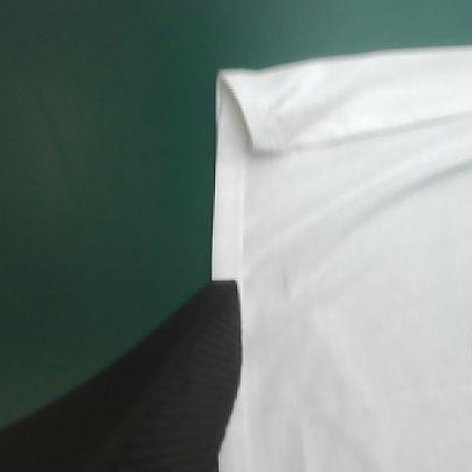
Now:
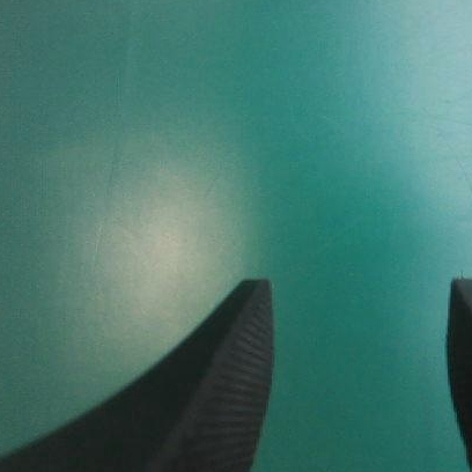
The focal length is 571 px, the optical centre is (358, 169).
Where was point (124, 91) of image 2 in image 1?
out of view
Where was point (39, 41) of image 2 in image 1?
out of view
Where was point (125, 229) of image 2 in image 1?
out of view
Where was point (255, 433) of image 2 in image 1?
on the gripper
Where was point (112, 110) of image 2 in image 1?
out of view
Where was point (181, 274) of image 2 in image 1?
out of view
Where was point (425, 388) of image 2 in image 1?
out of view
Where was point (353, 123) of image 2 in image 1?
out of view
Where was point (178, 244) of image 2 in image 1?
out of view
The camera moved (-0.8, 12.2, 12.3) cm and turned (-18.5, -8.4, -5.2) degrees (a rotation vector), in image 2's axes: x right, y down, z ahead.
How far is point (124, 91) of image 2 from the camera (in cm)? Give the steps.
In image 1: out of view, so can't triangulate
Estimated depth ≈ 29.7 cm
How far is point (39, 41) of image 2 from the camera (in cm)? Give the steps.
In image 1: out of view, so can't triangulate
Estimated depth ≈ 30.0 cm
